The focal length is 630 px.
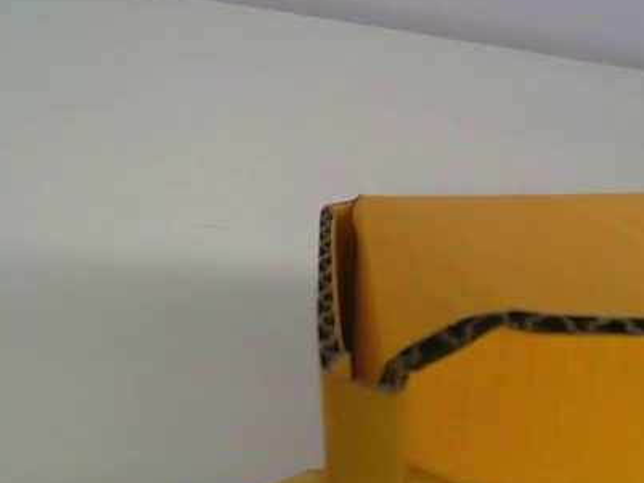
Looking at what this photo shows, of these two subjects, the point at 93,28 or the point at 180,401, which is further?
the point at 93,28

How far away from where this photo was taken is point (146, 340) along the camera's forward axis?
0.936ft

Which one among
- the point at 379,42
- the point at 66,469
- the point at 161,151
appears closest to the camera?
the point at 66,469

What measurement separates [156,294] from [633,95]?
47.0cm

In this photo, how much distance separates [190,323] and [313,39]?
0.30 metres

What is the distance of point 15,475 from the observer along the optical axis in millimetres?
233

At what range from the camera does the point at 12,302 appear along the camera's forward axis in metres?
0.29

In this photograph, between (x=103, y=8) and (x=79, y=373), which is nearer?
(x=79, y=373)

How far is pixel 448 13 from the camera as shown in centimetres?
56.6

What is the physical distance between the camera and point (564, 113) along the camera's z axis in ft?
1.68

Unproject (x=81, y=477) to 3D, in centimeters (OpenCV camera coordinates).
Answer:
(-9.2, 9.0, 23.7)

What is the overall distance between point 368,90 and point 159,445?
0.31m

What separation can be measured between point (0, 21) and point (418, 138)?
29.8 cm

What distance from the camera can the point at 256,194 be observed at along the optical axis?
0.37m

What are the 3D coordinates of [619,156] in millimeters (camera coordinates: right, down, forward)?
(231, -66, 483)

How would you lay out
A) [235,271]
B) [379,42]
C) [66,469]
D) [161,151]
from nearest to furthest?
[66,469]
[235,271]
[161,151]
[379,42]

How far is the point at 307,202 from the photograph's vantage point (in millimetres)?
374

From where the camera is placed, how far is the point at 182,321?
297mm

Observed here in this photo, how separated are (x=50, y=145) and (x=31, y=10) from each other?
0.15 meters

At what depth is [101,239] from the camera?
32.2 centimetres

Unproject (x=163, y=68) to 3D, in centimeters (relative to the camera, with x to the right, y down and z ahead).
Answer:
(-10.9, -11.9, 44.1)

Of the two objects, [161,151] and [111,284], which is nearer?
[111,284]

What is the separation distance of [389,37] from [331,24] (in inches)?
1.99
